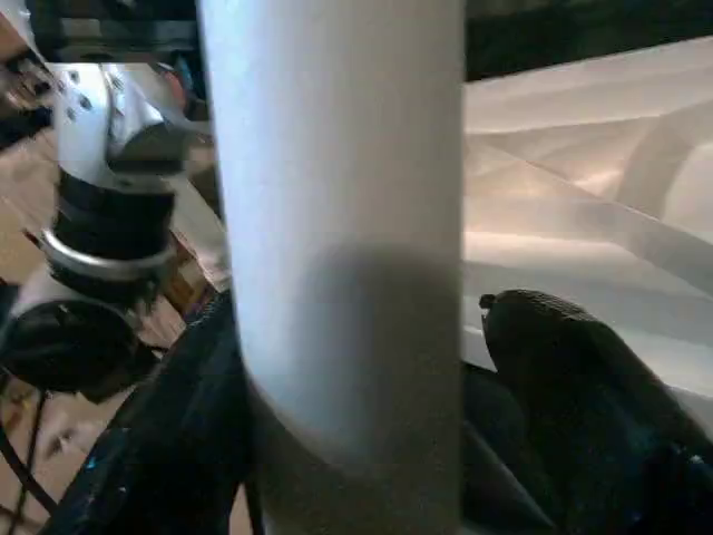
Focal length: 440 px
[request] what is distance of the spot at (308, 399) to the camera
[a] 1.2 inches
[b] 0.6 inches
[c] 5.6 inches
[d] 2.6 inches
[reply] d
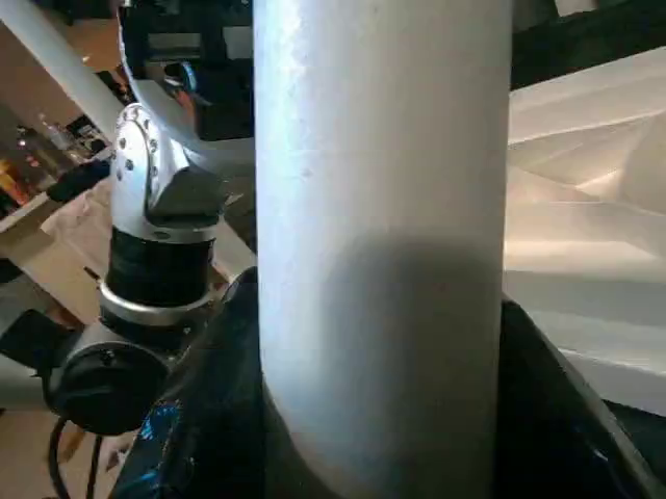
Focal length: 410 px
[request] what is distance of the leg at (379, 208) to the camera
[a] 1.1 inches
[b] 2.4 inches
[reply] b
